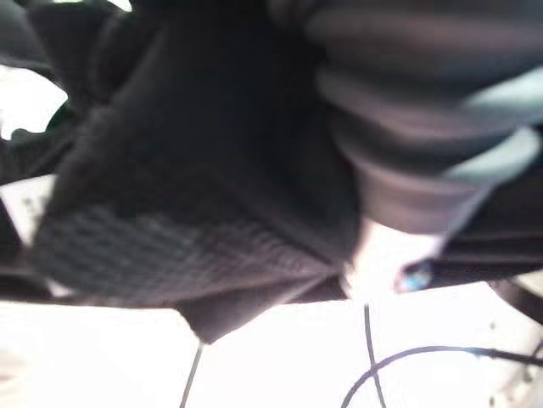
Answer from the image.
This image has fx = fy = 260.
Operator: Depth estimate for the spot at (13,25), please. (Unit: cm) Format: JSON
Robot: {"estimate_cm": 21.1}
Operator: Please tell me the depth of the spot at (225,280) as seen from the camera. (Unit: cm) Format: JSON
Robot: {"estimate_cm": 6.0}
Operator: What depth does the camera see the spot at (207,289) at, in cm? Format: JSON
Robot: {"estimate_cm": 6.0}
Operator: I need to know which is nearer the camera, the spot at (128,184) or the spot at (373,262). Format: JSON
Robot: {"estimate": "spot at (128,184)"}
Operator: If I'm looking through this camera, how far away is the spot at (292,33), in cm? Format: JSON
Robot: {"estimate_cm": 6.4}
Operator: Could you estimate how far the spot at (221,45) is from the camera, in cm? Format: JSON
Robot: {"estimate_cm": 6.2}
